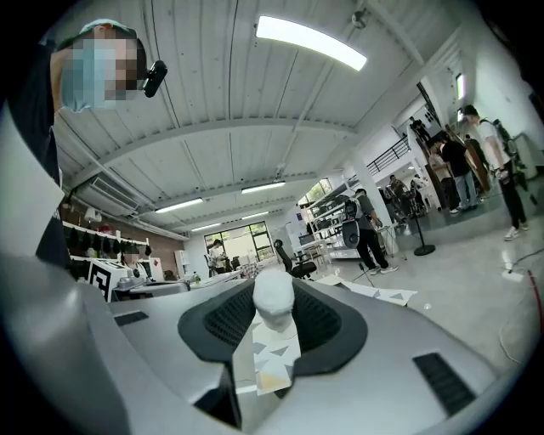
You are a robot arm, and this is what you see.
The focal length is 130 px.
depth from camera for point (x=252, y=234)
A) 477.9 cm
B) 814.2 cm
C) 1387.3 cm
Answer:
A
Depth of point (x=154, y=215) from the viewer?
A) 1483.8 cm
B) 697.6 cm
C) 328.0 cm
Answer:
C
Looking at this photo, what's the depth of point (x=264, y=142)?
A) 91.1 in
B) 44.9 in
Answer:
A
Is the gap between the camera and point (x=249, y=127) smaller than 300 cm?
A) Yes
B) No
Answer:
A
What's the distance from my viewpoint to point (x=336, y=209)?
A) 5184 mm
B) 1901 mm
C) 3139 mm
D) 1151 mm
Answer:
C
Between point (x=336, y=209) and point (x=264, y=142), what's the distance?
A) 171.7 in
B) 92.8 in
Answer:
B
